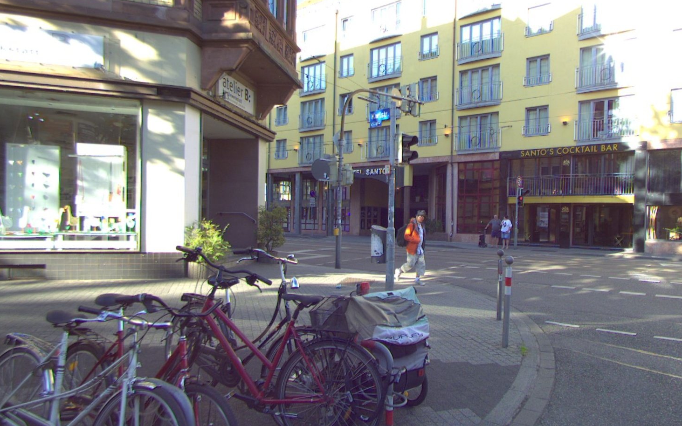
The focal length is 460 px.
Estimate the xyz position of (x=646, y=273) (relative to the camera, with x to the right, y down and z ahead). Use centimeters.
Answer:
(835, 158, 1205)

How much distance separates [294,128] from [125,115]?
27.2 m

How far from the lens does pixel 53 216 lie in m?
10.3

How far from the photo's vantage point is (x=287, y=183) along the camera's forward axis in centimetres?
4256

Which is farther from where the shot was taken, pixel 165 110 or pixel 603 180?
pixel 603 180

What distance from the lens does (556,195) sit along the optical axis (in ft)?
78.6

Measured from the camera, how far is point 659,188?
70.8 feet

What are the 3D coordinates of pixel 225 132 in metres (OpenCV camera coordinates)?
(-2.86, -1.94, 11.87)

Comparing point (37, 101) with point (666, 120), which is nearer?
point (37, 101)

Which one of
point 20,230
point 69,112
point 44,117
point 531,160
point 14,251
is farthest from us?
point 531,160

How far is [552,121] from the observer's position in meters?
24.6

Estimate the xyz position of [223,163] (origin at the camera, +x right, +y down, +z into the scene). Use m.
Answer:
(-3.09, -1.26, 12.55)

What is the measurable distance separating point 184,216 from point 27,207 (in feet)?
8.47

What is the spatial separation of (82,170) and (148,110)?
1773mm

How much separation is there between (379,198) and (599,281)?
29030 millimetres

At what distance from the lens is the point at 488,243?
2591 cm

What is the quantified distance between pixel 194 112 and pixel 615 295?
8883 mm

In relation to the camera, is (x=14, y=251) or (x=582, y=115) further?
(x=582, y=115)

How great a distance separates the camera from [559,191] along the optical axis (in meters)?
24.4

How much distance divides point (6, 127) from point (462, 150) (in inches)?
873

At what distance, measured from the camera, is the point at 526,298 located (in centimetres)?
839

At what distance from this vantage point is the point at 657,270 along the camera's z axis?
1286cm

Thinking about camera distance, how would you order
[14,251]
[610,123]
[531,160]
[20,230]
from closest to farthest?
[14,251] < [20,230] < [610,123] < [531,160]
